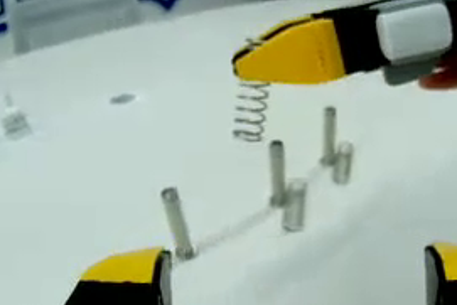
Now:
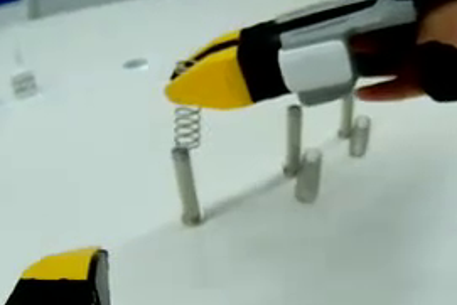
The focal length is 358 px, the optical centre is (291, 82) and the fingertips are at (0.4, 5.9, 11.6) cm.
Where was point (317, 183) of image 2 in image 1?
[303, 211]
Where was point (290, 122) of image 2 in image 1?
[272, 157]
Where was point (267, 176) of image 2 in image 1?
[254, 208]
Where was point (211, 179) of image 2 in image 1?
[200, 216]
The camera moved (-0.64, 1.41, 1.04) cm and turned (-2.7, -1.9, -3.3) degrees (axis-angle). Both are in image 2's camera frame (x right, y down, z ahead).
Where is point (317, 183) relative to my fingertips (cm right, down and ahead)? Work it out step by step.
In image 1: (303, 211)
Lens distortion: too large to triangulate
Estimated depth: about 26.2 cm
Right of the camera: about 1.9 cm
Down from the camera: about 7.6 cm
Offset = (right, down, depth) - fingertips = (1.9, 7.6, 26.2) - (0.4, 5.9, 11.6) = (1.5, 1.7, 14.6) cm
If I closed now, would that point be between the fingertips? no
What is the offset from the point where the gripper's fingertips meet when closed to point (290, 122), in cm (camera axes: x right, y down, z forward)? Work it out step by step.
In image 1: (272, 157)
Lens distortion: small
Corrected for the turn = (272, 157) rotated by (2.7, 1.9, 3.3) degrees = (280, 139)
Parallax in y = 139 - 122 = 17 px
Pixels from centre = 139 - 82 = 57 px
Depth = (focal length * move down - pixels from centre * move ahead) / parallax = (358 * 1.41 - 57 * 1.04) / 17 = (504.78 - 59.28) / 17 = 445.5 / 17 = 26.2 cm
Right of the camera = (x - centre x) * depth / focal length = (290 - 291) * 26.2 / 358 = -0.1 cm
Down from the camera = (y - centre y) * depth / focal length = (122 - 82) * 26.2 / 358 = 2.9 cm
Offset = (right, down, depth) - fingertips = (-0.1, 2.9, 26.2) - (0.4, 5.9, 11.6) = (-0.5, -3.0, 14.6) cm
If I closed now, would that point be between the fingertips? no
